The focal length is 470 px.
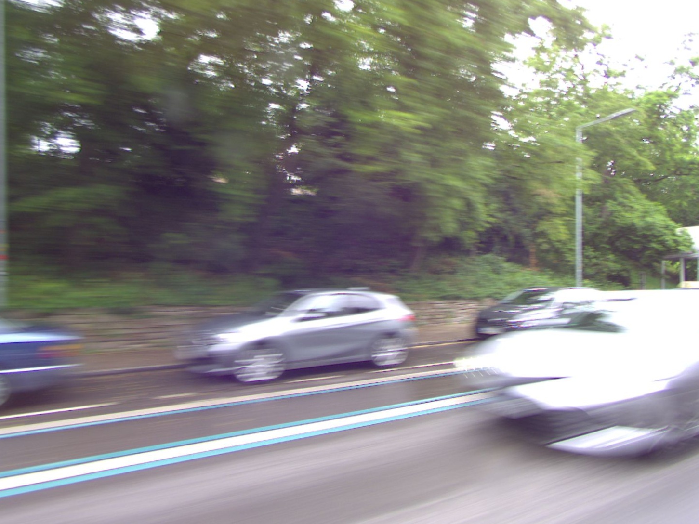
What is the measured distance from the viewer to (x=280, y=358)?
7642 mm

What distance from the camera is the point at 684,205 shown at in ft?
101

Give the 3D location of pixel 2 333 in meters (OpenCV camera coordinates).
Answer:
(-4.26, 0.84, 5.55)

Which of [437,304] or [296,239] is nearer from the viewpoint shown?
[437,304]

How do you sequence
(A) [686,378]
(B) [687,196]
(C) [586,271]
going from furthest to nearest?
(B) [687,196]
(C) [586,271]
(A) [686,378]

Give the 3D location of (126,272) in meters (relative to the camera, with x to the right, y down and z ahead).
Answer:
(-4.91, 0.22, 10.17)

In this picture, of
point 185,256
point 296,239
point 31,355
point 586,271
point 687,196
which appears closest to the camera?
point 31,355

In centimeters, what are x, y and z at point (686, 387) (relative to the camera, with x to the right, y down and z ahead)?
(306, 111, 449)

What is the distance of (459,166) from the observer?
11.0 m

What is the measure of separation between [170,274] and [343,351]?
21.2 ft

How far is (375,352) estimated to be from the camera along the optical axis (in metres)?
8.77

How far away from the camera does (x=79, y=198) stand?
10491 millimetres

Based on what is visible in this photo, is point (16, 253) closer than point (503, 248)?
Yes

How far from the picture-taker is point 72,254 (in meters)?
11.5

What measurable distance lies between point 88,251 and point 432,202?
9110 mm

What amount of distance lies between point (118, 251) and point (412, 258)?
1057 cm

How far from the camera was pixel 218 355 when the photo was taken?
23.5 ft

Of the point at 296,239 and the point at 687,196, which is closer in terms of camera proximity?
the point at 296,239

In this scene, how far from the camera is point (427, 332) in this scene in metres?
13.2

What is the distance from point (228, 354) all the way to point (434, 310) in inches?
423

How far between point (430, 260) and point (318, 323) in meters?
13.0

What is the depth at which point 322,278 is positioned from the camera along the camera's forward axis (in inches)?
606

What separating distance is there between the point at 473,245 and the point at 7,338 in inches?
954
